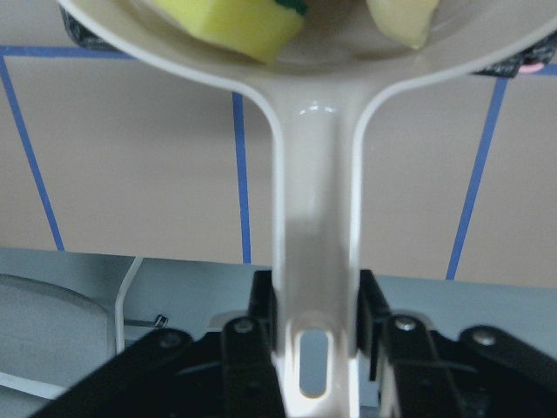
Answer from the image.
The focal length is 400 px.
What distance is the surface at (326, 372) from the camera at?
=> Approximately 0.155 meters.
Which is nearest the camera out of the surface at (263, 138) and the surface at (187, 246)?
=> The nearer one is the surface at (263, 138).
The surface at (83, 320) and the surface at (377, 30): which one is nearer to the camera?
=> That would be the surface at (377, 30).
